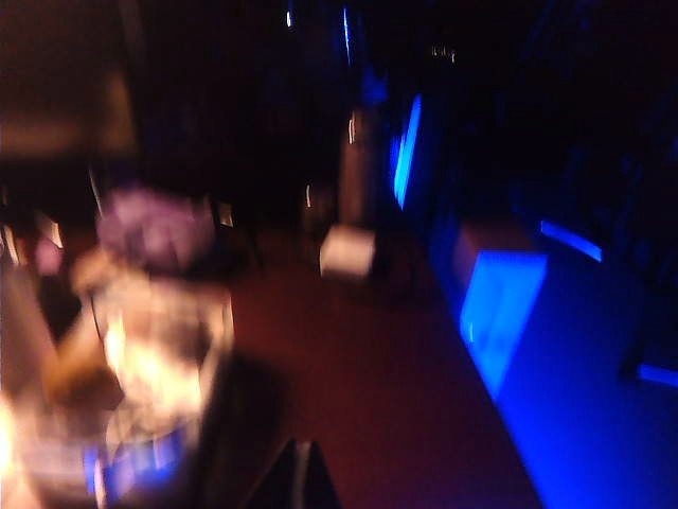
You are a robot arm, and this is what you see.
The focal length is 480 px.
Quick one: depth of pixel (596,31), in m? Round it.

2.28 meters

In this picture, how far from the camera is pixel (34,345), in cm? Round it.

51 centimeters

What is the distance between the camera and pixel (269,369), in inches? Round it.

23 inches

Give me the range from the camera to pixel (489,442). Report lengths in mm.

528 millimeters

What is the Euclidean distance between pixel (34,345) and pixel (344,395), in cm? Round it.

34 centimeters

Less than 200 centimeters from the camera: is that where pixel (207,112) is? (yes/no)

yes

